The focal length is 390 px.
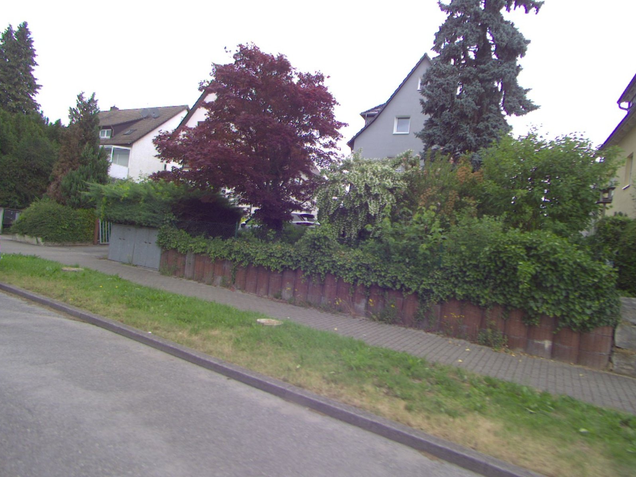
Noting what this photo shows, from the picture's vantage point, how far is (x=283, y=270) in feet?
31.8

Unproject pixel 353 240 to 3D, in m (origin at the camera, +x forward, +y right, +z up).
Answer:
(11.21, 1.03, -0.05)

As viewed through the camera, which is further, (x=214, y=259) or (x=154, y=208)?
(x=154, y=208)

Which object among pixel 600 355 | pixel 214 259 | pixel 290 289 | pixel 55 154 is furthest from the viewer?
pixel 55 154

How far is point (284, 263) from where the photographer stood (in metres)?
9.62

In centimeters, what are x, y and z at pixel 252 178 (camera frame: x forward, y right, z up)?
(1108, -182, 162)

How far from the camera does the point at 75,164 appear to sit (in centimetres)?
1765

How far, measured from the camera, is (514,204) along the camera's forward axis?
8830 mm

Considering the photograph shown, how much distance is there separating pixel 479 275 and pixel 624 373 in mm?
2622

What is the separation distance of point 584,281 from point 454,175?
16.8ft

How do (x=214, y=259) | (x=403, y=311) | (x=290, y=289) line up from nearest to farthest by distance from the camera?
1. (x=403, y=311)
2. (x=290, y=289)
3. (x=214, y=259)

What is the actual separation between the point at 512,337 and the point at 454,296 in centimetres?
121

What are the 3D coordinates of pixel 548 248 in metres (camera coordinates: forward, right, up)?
(6.57, 3.91, -0.16)

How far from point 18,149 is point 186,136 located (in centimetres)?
1364

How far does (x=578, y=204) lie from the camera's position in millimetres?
8521

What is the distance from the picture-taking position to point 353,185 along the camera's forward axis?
38.1 feet

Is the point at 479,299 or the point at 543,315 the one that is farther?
the point at 479,299

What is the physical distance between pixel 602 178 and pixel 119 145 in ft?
130

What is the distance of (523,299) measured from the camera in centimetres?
683

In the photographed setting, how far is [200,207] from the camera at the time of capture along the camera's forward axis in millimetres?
14281

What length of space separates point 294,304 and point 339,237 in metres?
2.72

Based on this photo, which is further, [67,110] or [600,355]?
[67,110]

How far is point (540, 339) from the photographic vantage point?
6784 millimetres
